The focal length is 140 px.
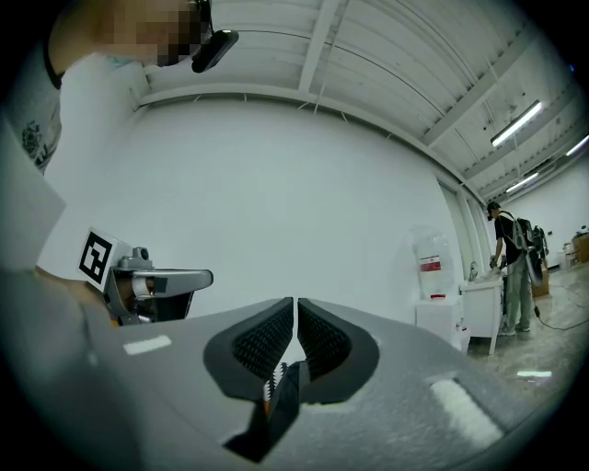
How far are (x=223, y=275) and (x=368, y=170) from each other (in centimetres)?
129.9

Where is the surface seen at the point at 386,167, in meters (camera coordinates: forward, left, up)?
(1.134, -0.894, 0.633)

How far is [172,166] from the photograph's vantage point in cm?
73.5

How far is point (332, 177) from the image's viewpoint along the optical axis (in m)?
0.94

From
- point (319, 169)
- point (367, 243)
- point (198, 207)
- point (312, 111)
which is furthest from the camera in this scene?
point (312, 111)

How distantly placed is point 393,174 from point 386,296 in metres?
1.11

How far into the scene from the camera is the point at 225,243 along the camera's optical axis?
0.66 metres

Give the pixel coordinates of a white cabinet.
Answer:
(468, 313)

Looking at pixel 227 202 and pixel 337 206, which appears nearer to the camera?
pixel 227 202

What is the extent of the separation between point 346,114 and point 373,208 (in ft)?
3.97

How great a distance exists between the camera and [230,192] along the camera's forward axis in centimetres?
75.6

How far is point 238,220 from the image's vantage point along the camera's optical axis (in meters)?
0.71

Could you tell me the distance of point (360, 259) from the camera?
2.550 ft

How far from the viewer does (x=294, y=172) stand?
88.4 cm

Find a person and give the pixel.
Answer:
(513, 267)

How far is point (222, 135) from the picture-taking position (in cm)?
89.2

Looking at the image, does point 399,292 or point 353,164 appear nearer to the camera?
point 399,292

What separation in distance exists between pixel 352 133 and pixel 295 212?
3.808 feet

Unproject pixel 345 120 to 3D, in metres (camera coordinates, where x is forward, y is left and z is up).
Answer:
(1.248, -0.563, 1.246)
